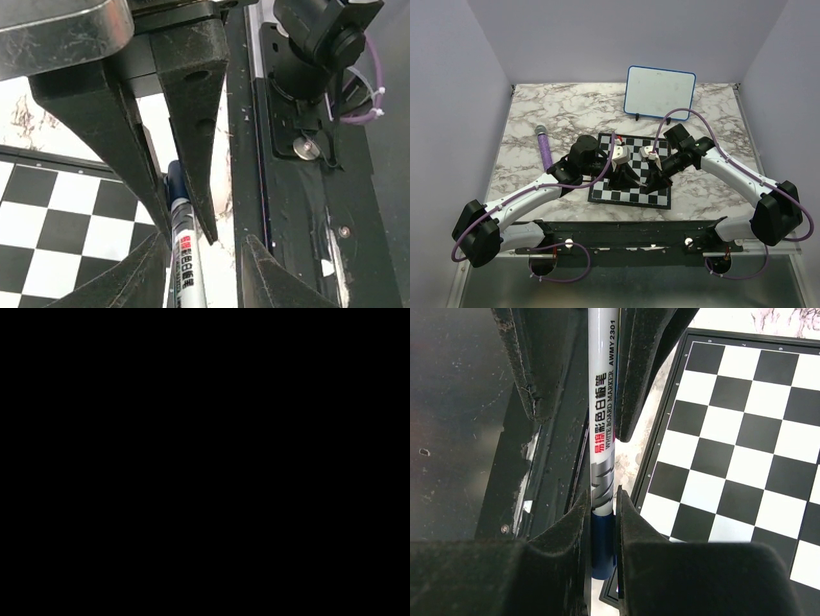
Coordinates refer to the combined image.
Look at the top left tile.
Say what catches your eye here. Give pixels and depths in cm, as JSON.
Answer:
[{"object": "white marker", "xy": [185, 294], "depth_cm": 12.7}]

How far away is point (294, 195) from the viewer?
0.41 m

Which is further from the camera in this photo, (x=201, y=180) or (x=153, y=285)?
(x=201, y=180)

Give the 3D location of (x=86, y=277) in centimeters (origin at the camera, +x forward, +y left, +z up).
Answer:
(31.0, 9.2, -9.5)

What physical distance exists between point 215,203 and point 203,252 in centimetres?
5.1

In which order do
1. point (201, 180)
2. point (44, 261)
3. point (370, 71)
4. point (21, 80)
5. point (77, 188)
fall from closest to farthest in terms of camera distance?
point (201, 180) < point (44, 261) < point (77, 188) < point (21, 80) < point (370, 71)

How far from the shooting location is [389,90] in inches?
20.39

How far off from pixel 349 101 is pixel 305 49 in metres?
0.14

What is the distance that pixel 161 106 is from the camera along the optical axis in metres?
0.44

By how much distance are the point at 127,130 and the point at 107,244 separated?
20.5 cm

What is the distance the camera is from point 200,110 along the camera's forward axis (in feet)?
0.48

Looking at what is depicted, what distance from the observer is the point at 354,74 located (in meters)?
0.52

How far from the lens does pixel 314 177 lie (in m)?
0.42

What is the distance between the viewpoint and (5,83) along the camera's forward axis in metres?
0.42

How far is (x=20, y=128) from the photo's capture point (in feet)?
1.30

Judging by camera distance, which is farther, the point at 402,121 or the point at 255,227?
the point at 402,121

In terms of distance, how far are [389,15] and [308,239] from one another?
0.40m

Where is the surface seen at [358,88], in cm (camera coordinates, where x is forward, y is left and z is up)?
(50.7, -19.0, 8.1)
